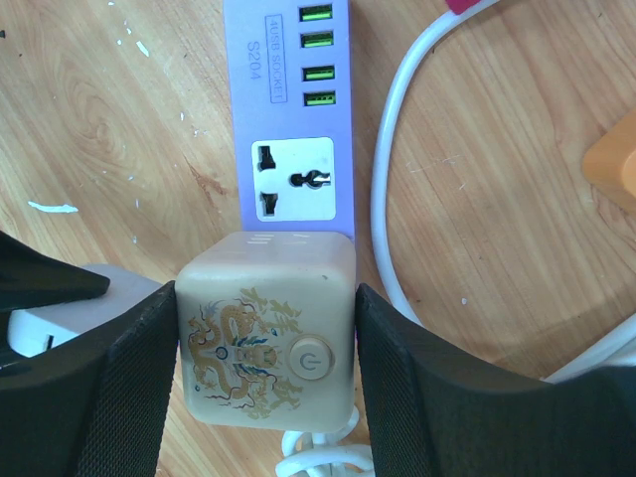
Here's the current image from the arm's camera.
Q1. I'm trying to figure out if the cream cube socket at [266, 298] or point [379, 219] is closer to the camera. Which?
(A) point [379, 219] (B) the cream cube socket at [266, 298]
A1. (B)

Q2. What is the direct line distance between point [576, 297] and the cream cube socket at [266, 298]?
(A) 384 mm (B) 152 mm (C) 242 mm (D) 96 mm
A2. (B)

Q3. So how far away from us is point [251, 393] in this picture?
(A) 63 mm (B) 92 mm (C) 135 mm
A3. (C)

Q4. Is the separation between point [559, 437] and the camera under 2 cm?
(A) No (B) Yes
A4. (A)

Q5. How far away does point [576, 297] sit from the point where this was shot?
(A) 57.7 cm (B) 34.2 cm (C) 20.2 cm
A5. (C)

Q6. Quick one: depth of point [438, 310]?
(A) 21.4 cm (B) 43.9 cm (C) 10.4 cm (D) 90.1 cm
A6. (A)

